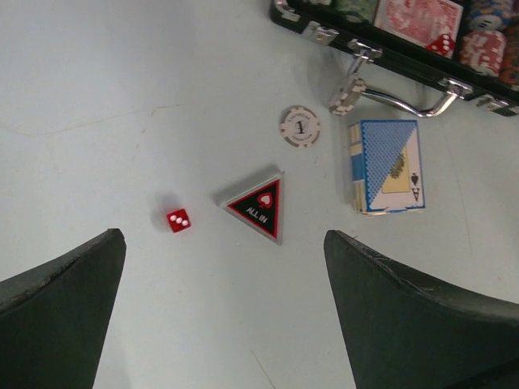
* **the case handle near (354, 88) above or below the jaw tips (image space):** above
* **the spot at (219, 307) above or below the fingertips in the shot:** below
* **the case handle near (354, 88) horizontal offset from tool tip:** 0.119 m to the right
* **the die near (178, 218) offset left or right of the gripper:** 0.039 m to the left
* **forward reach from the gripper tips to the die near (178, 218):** 0.094 m
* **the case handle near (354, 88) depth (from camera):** 0.315 m
